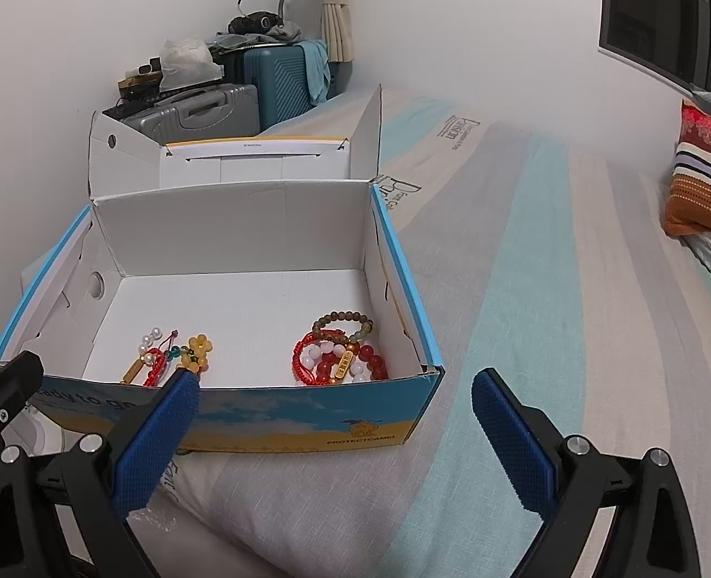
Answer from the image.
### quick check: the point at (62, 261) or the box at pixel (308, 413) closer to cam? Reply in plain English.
The closer one is the box at pixel (308, 413).

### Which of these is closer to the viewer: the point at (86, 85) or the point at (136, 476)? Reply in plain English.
The point at (136, 476) is closest.

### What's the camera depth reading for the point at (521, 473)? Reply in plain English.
Depth: 2.9 in.

